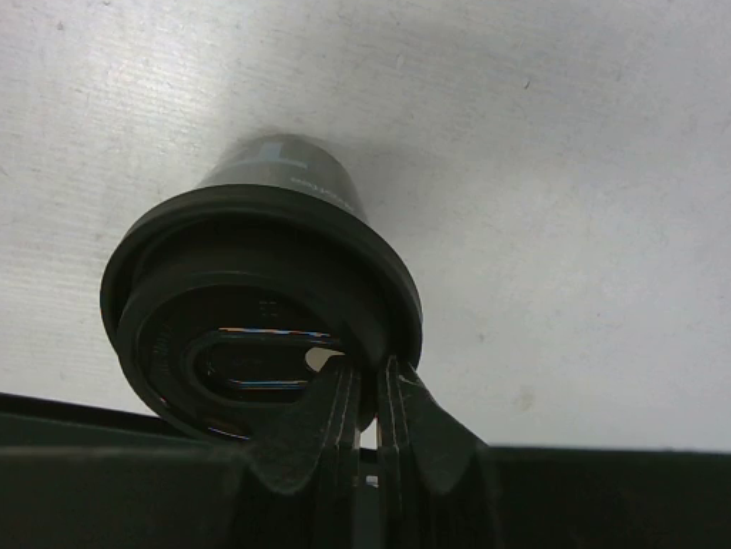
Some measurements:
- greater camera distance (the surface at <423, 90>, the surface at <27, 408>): the surface at <27, 408>
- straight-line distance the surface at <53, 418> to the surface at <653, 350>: 0.337 m
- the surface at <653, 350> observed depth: 0.313 m
